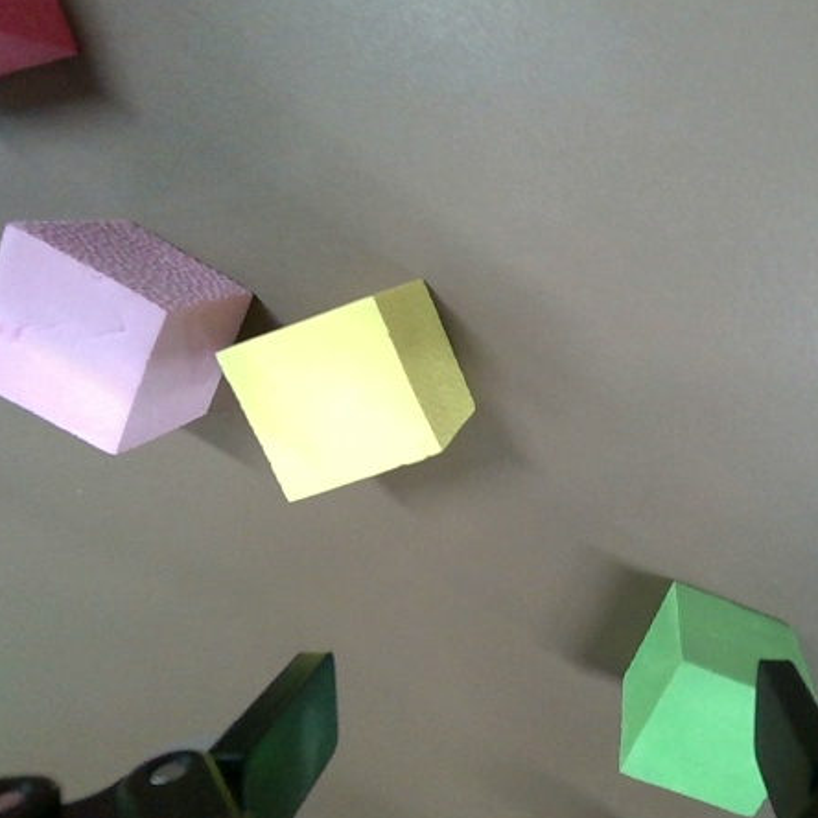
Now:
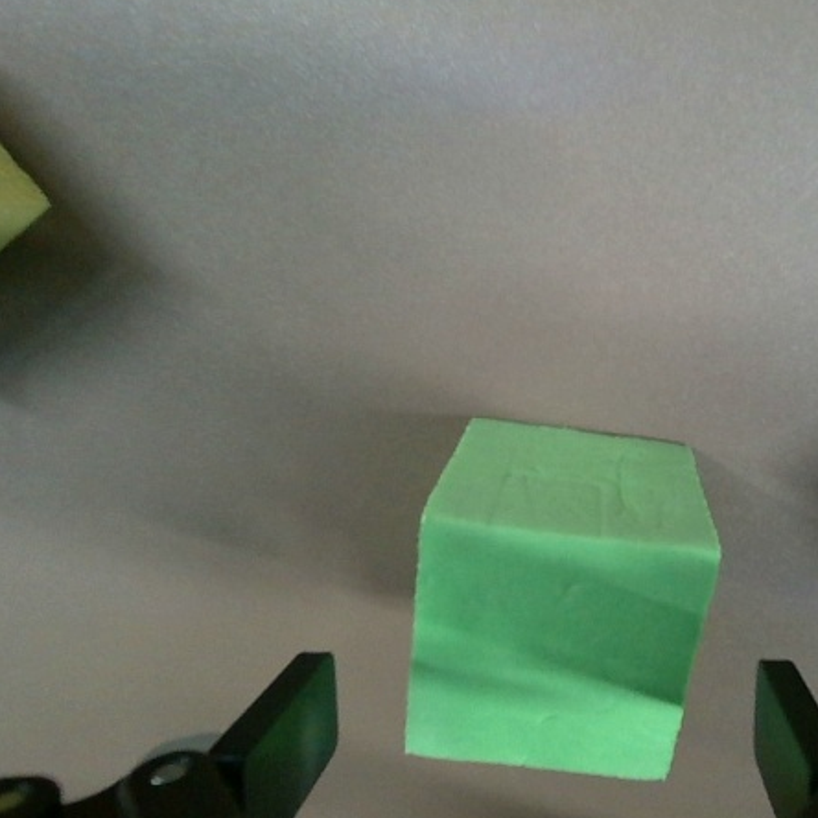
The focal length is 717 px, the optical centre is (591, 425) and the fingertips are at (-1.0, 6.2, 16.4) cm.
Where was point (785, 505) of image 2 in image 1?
out of view
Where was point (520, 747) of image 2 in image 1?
[683, 782]
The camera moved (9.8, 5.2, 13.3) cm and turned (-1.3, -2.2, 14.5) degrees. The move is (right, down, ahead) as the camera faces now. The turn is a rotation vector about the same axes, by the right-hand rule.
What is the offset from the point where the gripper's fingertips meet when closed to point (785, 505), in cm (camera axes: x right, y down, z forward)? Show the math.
In image 1: out of view, so can't triangulate
Estimated depth ~ 20.1 cm
Right of the camera = (x - centre x) * depth / focal length = (785 - 591) * 20.1 / 717 = 5.4 cm
Down from the camera = (y - centre y) * depth / focal length = (505 - 425) * 20.1 / 717 = 2.2 cm
Offset = (right, down, depth) - fingertips = (5.4, 2.2, 20.1) - (-1.0, 6.2, 16.4) = (6.4, -4.0, 3.7) cm
Between the fingers? no
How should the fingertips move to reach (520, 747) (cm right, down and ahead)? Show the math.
In image 1: (683, 782)
Lens distortion: small
Without the rotation = (683, 782) rotated by (1.3, 2.2, -14.5) degrees = (794, 727)
Disparity in x = 794 - 520 = 274 px
Pixels from centre = 794 - 591 = 203 px
Depth = (focal length * move right - pixels from centre * move ahead) / disparity = (717 * 9.8 - 203 * 13.3) / 274 = (7026.6 - 2699.9) / 274 = 4326.7 / 274 = 15.8 cm
Right of the camera = (x - centre x) * depth / focal length = (520 - 591) * 15.8 / 717 = -1.6 cm
Down from the camera = (y - centre y) * depth / focal length = (747 - 425) * 15.8 / 717 = 7.1 cm
Offset = (right, down, depth) - fingertips = (-1.6, 7.1, 15.8) - (-1.0, 6.2, 16.4) = (-0.6, 0.9, -0.6) cm
Between the fingers? yes
